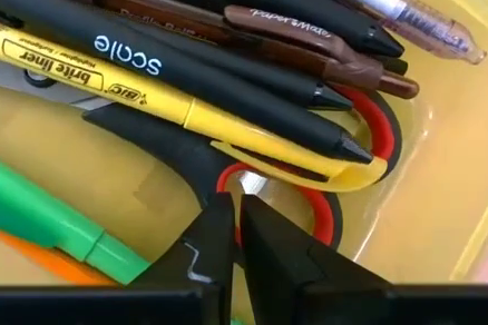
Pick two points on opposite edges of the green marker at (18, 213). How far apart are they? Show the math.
True size ≈ 1.6 cm
Edge pixels: (6, 233), (36, 185)
Size in the image = √((36 - 6)² + (233 - 185)²) = 57 px
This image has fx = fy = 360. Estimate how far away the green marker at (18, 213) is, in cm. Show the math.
Depth = focal length · true size / size in the image = 360 · 1.6 / 57 = 10.1 cm
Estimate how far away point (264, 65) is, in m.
0.107
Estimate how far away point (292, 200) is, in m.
0.124
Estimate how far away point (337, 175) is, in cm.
11.3
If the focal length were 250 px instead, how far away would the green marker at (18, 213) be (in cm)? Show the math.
Depth = focal length · true size / size in the image = 250 · 1.6 / 57 = 7.0 cm
